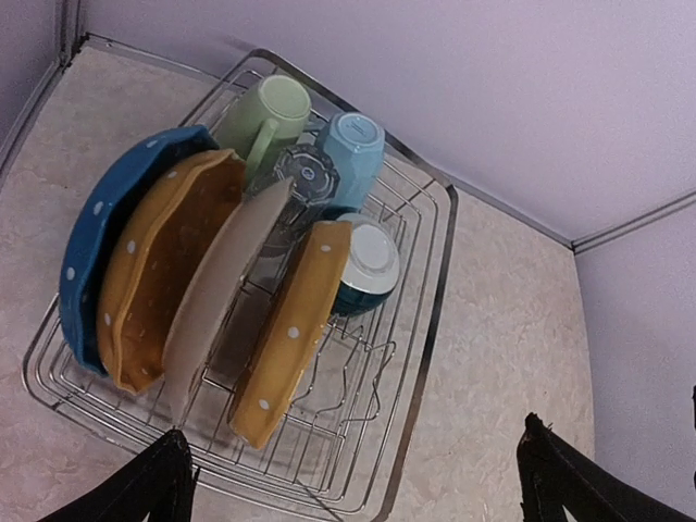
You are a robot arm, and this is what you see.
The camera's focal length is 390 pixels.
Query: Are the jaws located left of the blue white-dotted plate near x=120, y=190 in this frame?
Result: No.
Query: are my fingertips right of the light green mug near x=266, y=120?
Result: Yes.
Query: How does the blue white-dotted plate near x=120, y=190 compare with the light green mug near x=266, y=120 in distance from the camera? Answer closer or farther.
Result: Closer.
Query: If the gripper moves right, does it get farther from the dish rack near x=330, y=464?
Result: Yes.
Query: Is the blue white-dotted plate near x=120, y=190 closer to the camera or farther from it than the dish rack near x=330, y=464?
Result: Closer.
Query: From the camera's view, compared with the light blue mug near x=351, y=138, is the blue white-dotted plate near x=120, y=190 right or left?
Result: Left.
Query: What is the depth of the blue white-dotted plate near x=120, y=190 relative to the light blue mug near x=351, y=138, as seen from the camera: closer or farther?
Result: Closer.
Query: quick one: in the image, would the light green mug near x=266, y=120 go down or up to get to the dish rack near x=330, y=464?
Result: Down.
